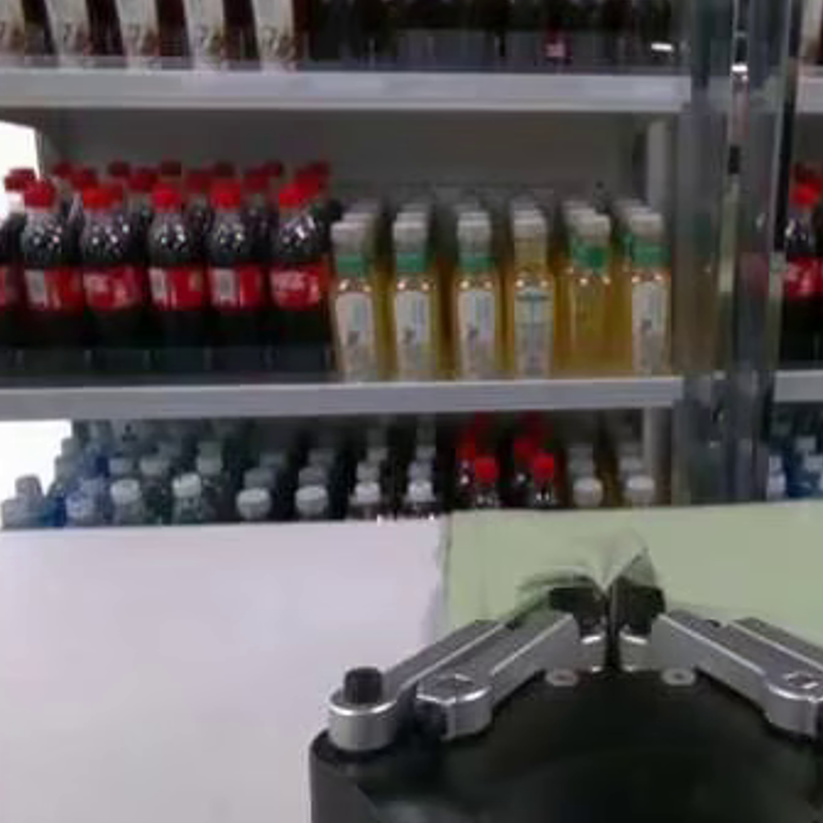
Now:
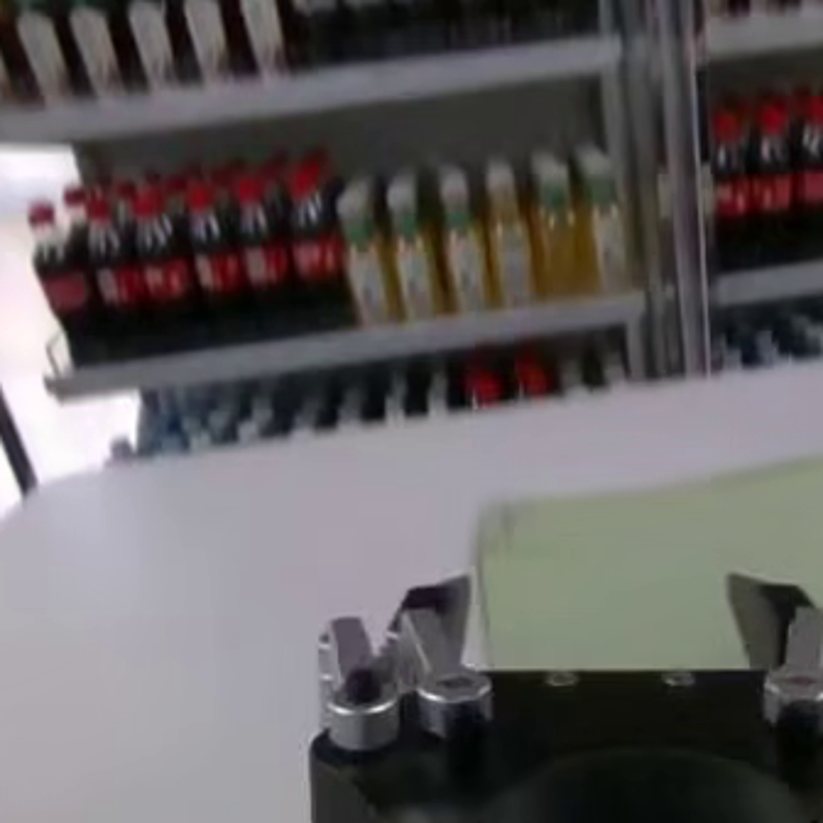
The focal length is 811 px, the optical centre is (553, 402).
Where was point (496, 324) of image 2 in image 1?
[502, 392]
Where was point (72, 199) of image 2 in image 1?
[14, 183]
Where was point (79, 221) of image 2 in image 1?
[16, 209]
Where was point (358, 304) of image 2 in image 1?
[341, 348]
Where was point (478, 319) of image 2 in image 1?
[482, 383]
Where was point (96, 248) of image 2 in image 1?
[30, 243]
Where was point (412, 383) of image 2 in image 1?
[393, 452]
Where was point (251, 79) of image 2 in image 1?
[248, 66]
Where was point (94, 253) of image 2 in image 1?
[26, 248]
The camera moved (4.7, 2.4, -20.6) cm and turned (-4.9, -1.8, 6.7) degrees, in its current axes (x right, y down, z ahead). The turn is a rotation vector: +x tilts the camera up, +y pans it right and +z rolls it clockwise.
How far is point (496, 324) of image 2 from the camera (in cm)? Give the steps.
Same point in image 1: (502, 392)
Lens distortion: small
Without the rotation = (502, 392) rotated by (4.9, 1.8, -6.7) degrees = (522, 327)
Disparity in x = 522 - 496 = 26 px
Pixels from centre = 522 - 553 = -31 px
Depth = (focal length × move right - pixels from centre × move ahead) / disparity = (811 × 4.7 - (-31) × (-20.6)) / 26 = (3811.7 - 638.6) / 26 = 3173.1 / 26 = 122.0 cm
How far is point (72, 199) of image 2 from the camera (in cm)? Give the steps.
Same point in image 1: (14, 183)
Lens distortion: small
Without the rotation = (14, 183) rotated by (4.9, 1.8, -6.7) degrees = (12, 176)
Disparity in x = 12 - 72 = -60 px
Pixels from centre = 12 - 553 = -541 px
Depth = (focal length × move right - pixels from centre × move ahead) / disparity = (811 × 4.7 - (-541) × (-20.6)) / (-60) = (3811.7 - 11144.6) / (-60) = -7332.9 / (-60) = 122.2 cm
